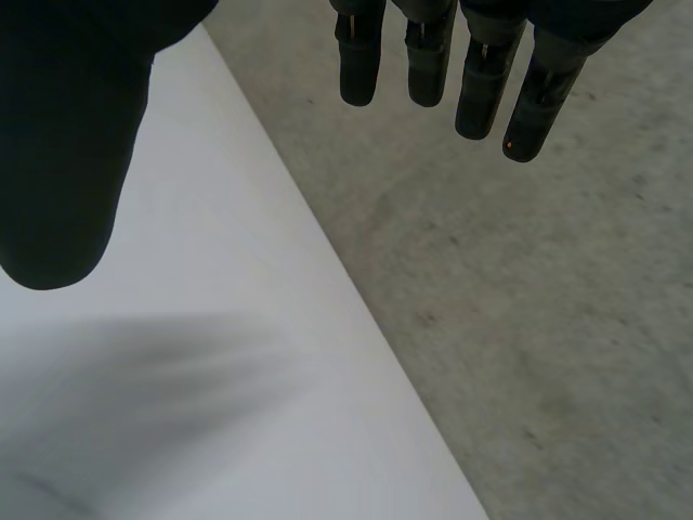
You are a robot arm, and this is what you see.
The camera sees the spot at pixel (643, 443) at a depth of 51.4 centimetres.
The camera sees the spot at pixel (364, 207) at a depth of 68.8 centimetres.
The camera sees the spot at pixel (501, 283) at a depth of 59.5 centimetres.
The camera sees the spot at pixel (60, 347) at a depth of 21.9 centimetres.
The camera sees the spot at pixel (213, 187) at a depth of 46.2 centimetres.
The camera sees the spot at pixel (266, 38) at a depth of 79.5 centimetres.
